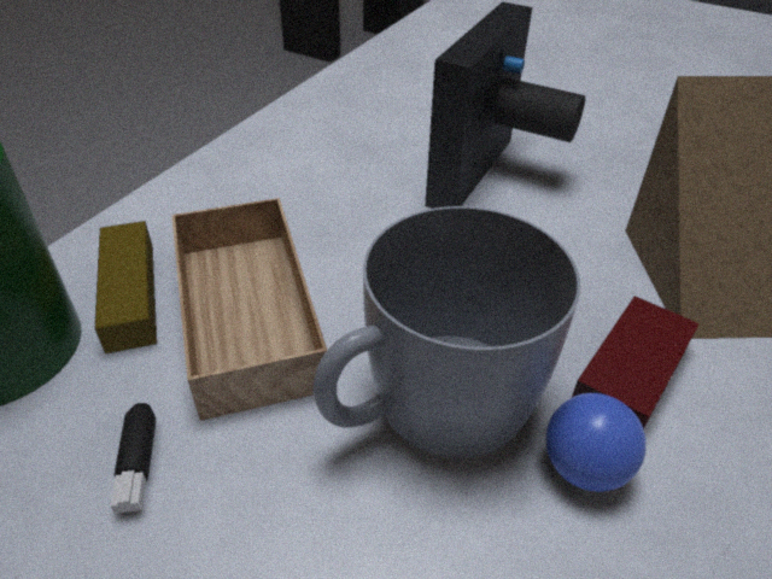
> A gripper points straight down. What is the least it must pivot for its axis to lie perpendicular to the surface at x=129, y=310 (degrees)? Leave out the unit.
0
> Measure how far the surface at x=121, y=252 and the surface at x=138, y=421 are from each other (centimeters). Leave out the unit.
12.2
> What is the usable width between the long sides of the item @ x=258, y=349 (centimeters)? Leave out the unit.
6.3
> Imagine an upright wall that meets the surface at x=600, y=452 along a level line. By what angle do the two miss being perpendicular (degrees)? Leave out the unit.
49
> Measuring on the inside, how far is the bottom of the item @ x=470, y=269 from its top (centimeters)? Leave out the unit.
8.2
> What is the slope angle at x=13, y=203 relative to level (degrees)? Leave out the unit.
90
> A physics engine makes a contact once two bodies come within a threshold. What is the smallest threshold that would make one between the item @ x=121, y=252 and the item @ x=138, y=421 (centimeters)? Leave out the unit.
4.8
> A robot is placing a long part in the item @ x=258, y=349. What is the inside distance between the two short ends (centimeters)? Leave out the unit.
13.1
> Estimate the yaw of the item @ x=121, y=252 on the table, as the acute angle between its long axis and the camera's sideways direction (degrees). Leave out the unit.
73
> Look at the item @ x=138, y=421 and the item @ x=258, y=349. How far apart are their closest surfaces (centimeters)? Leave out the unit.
2.0
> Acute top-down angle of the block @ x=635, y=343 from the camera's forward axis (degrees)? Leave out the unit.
36
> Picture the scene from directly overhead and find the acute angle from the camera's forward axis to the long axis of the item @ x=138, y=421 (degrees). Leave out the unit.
9
